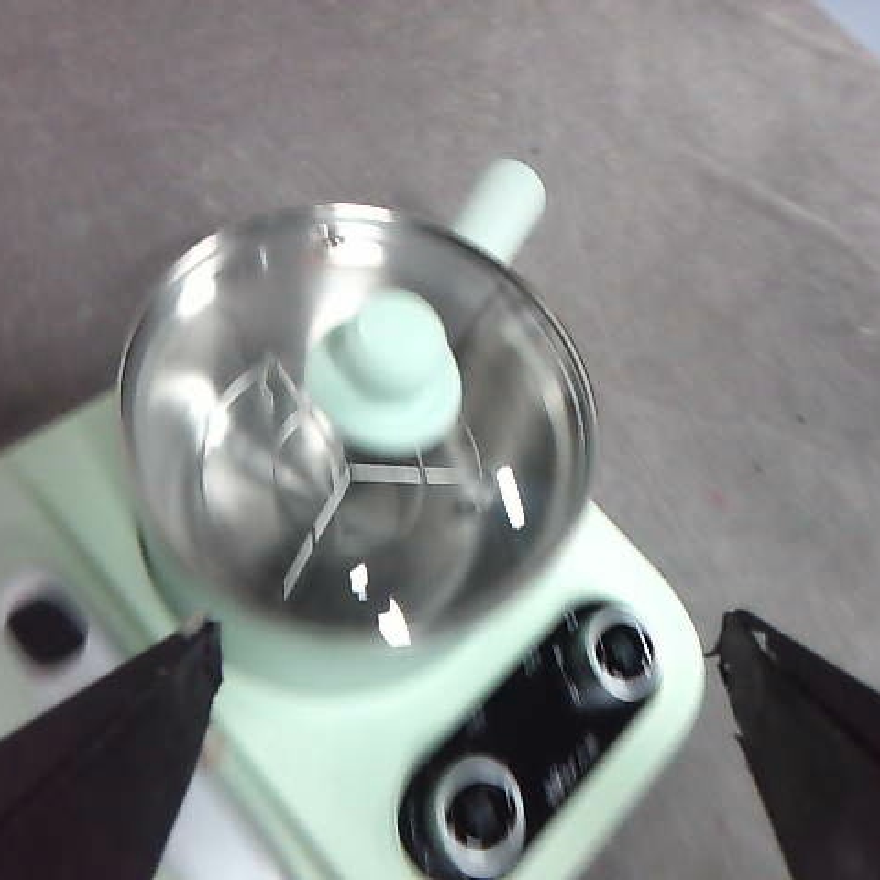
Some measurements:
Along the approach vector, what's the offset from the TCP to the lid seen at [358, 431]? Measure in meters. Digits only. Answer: 0.129
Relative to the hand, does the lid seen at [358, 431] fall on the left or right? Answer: left
